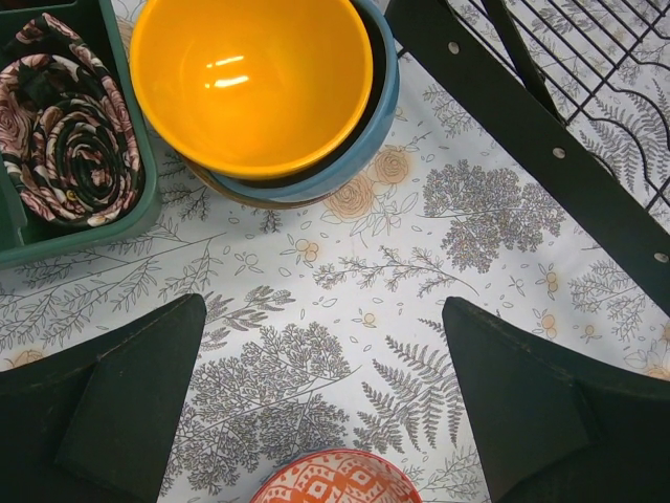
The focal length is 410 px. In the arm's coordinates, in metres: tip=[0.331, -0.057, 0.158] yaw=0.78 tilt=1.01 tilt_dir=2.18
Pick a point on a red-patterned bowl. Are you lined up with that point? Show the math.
Red-patterned bowl: at (338, 476)
Where the gripper would land, going straight down: (273, 302)
Offset right in the picture ≈ 0.045 m
Offset up in the picture ≈ -0.116 m
Picture right, in the arm's axes = (cos(yaw), sin(yaw)) = (cos(0.78), sin(0.78)) = (0.711, 0.703)
Picture up, in the arm's axes = (-sin(yaw), cos(yaw)) = (-0.703, 0.711)
Move = offset right × picture right + offset up × picture up = 0.045 × (0.711, 0.703) + (-0.116) × (-0.703, 0.711) = (0.114, -0.051) m
Target = tip + move = (0.331, -0.057) + (0.114, -0.051) = (0.445, -0.108) m
Length of the move = √(0.114² + (-0.051)²) = 0.125 m
Lined up (within 0.02 m)? 0.125 ≥ 0.02, so no
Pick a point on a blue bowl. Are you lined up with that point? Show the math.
Blue bowl: at (319, 180)
Where the gripper would land, going straight down: (273, 302)
Offset right in the picture ≈ 0.008 m
Offset up in the picture ≈ 0.057 m
Picture right, in the arm's axes = (cos(yaw), sin(yaw)) = (cos(0.78), sin(0.78)) = (0.711, 0.703)
Picture up, in the arm's axes = (-sin(yaw), cos(yaw)) = (-0.703, 0.711)
Move = offset right × picture right + offset up × picture up = 0.008 × (0.711, 0.703) + 0.057 × (-0.703, 0.711) = (-0.034, 0.046) m
Target = tip + move = (0.331, -0.057) + (-0.034, 0.046) = (0.297, -0.011) m
Length of the move = √((-0.034)² + 0.046²) = 0.057 m
Lined up (within 0.02 m)? 0.057 ≥ 0.02, so no
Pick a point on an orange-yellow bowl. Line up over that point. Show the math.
Orange-yellow bowl: at (254, 86)
Where the gripper would land, going straight down: (273, 302)
Offset right in the picture ≈ -0.021 m
Offset up in the picture ≈ 0.114 m
Picture right, in the arm's axes = (cos(yaw), sin(yaw)) = (cos(0.78), sin(0.78)) = (0.711, 0.703)
Picture up, in the arm's axes = (-sin(yaw), cos(yaw)) = (-0.703, 0.711)
Move = offset right × picture right + offset up × picture up = -0.021 × (0.711, 0.703) + 0.114 × (-0.703, 0.711) = (-0.095, 0.066) m
Target = tip + move = (0.331, -0.057) + (-0.095, 0.066) = (0.236, 0.009) m
Length of the move = √((-0.095)² + 0.066²) = 0.116 m
Lined up before moving (within 0.02 m)? 0.116 ≥ 0.02, so no
